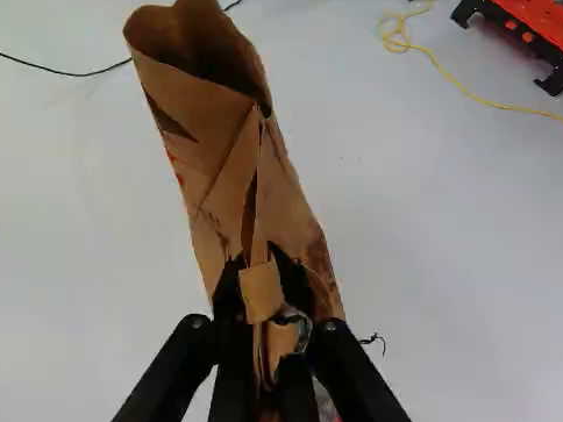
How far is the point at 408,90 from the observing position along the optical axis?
137.3 centimetres

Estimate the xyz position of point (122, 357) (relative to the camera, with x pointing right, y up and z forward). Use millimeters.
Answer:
(-489, -451, 820)

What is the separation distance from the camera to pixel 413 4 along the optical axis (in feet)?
5.485

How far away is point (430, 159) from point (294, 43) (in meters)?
0.907

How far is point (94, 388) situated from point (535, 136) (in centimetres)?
200.1

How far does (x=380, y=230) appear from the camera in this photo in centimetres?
106.2

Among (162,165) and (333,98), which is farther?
(333,98)

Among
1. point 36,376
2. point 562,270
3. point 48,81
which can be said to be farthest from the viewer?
point 48,81

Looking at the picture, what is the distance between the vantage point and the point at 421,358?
2.942 ft

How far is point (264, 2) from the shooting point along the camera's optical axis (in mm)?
1580

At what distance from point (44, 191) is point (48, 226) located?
158 mm

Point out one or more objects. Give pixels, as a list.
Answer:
- yellow cord [483, 100]
- black cable [33, 65]

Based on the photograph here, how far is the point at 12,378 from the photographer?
0.764 metres

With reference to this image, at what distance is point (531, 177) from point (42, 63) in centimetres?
234.8

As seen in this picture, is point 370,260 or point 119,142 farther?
point 119,142

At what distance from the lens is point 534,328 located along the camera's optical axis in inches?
38.01

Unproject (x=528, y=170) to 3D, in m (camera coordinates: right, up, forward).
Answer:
(1.059, 0.176, 1.236)

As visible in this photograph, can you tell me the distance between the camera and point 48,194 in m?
1.010
